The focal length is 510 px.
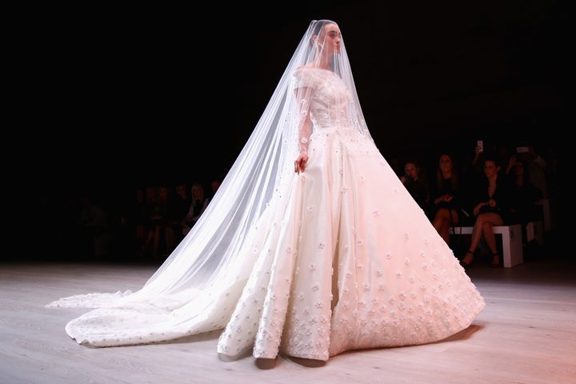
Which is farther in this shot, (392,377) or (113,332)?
(113,332)

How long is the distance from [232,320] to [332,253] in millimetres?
451

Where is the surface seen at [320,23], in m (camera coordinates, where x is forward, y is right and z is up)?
(2.38, 0.15, 0.78)

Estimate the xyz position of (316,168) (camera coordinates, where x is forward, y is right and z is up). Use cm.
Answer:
(211, 12, 10)

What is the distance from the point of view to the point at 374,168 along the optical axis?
88.5 inches

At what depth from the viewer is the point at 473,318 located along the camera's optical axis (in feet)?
7.04

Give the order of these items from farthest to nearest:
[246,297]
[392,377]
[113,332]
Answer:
[113,332], [246,297], [392,377]

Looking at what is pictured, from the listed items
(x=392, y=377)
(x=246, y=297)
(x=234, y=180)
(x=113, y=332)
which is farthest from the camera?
(x=234, y=180)

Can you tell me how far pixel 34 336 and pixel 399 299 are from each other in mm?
1681

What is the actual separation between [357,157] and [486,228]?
104 inches

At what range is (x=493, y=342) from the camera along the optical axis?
2.01 m

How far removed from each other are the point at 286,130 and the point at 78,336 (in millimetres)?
1318

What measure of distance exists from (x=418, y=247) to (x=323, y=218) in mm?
441

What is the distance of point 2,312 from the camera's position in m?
3.08

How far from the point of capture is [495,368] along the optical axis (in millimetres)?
1670

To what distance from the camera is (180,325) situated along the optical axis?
230cm

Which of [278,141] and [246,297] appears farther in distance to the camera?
[278,141]

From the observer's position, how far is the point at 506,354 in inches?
72.1

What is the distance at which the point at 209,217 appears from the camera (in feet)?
9.30

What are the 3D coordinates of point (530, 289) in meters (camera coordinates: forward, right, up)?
(3.23, 1.52, -0.61)

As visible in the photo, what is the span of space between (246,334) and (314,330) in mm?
271

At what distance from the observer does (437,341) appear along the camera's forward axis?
2012mm

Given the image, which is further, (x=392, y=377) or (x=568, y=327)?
(x=568, y=327)
